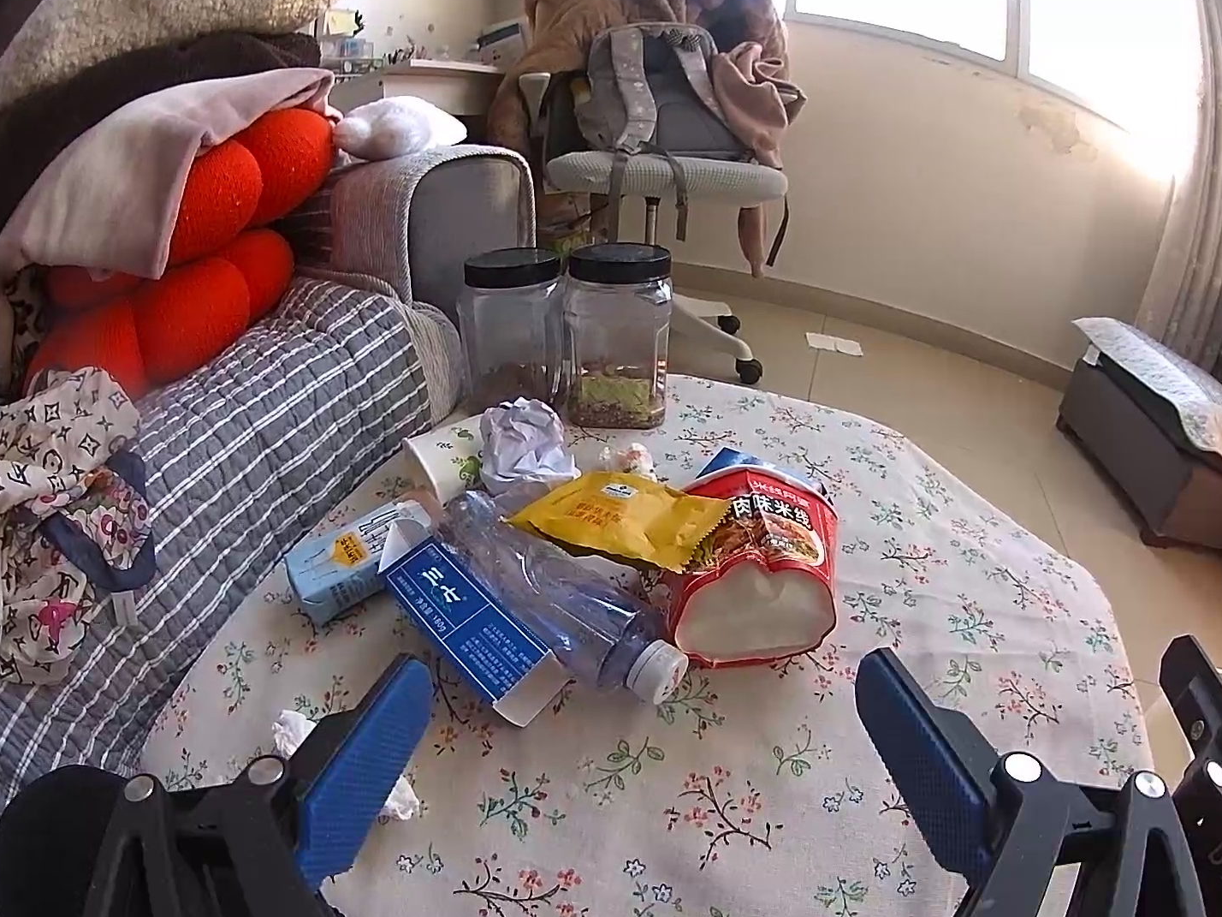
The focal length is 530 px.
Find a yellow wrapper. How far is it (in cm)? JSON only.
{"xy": [628, 515], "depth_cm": 29.2}
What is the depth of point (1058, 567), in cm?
36.7
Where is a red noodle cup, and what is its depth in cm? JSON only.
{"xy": [751, 597], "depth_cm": 26.1}
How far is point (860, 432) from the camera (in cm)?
51.2
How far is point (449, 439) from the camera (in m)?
0.38
